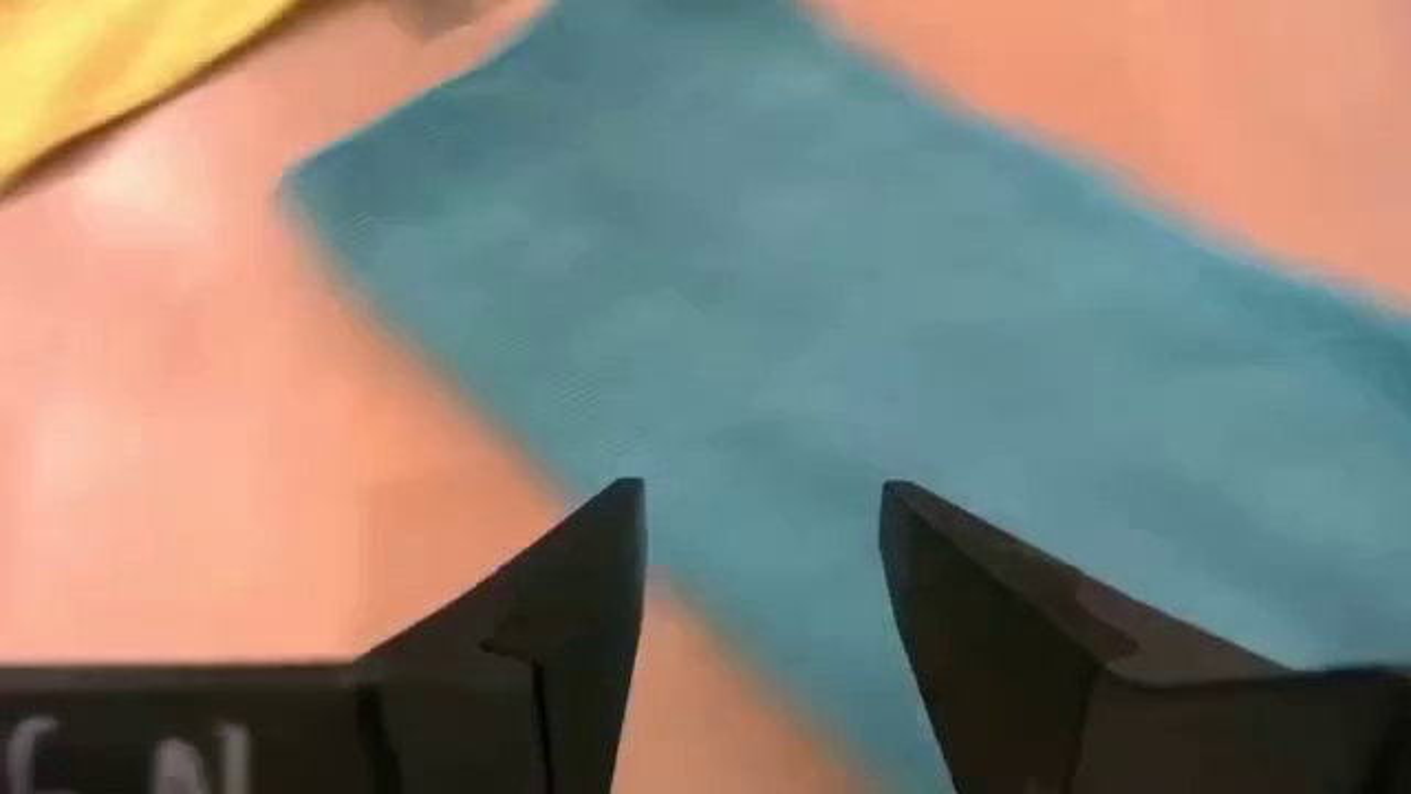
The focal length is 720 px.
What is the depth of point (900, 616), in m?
0.10
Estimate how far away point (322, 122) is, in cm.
22.0
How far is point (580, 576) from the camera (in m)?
0.07
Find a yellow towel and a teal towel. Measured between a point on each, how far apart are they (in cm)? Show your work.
Yellow towel: pixel (95, 54), depth ≈ 22.8 cm
Teal towel: pixel (777, 294), depth ≈ 17.3 cm
Gap across the image ≈ 23.0 cm
Depth gap = 22.8 - 17.3 = 5.5 cm
Straight-line distance = √(gap across the image² + depth gap²) = √(23.0² + 5.5²) = 23.6 cm
